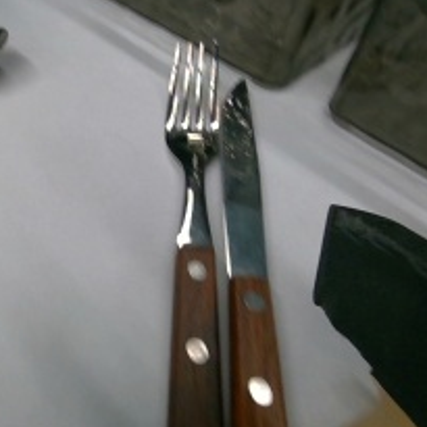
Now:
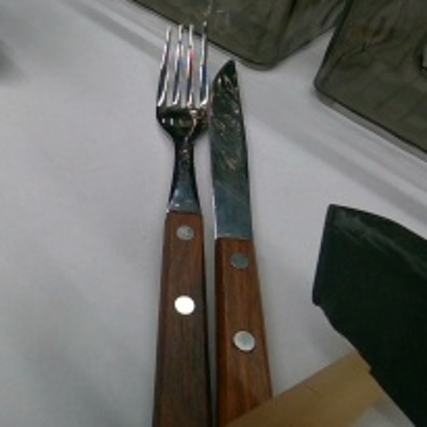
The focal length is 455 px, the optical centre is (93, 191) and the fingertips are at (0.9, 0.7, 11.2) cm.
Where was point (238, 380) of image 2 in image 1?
out of view
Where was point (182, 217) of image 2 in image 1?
[193, 253]
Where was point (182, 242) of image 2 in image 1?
[193, 281]
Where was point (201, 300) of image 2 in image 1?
[214, 343]
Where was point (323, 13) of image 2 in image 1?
[339, 30]
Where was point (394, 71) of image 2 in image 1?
[413, 93]
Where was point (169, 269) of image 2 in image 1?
[181, 310]
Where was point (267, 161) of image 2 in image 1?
[280, 188]
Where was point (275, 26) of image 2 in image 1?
[289, 44]
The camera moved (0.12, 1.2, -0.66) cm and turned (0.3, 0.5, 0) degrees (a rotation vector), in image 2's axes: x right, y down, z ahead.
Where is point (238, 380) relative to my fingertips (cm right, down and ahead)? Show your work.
Same point in image 1: out of view, so can't triangulate
Depth by eye ≈ 12.2 cm
Right of the camera = (x − centre x) × depth / focal length = (238 − 93) × 12.2 / 455 = 3.9 cm
Down from the camera = (y − centre y) × depth / focal length = (380 − 191) × 12.2 / 455 = 5.1 cm
From the fingertips = (right, down, depth) − fingertips = (3.9, 5.1, 12.2) − (0.9, 0.7, 11.2) = (3.0, 4.4, 1.0) cm
Between the fingers? no
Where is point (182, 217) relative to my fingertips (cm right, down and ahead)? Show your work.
Same point in image 1: (193, 253)
Lens distortion: small
Corrected for the turn = (193, 253) rotated by (-0.3, -0.5, 0) degrees = (189, 255)
Parallax in y = 255 − 217 = 38 px
Pixels from centre = 255 − 191 = 64 px
Depth = (focal length × move down − pixels from centre × move ahead) / parallax = (455 × 1.2 − 64 × (-0.66)) / 38 = (546 − (-42.24)) / 38 = 588.24 / 38 = 15.5 cm
Right of the camera = (x − centre x) × depth / focal length = (182 − 93) × 15.5 / 455 = 3.0 cm
Down from the camera = (y − centre y) × depth / focal length = (217 − 191) × 15.5 / 455 = 0.9 cm
From the fingertips = (right, down, depth) − fingertips = (3.0, 0.9, 15.5) − (0.9, 0.7, 11.2) = (2.1, 0.2, 4.3) cm
Between the fingers? no
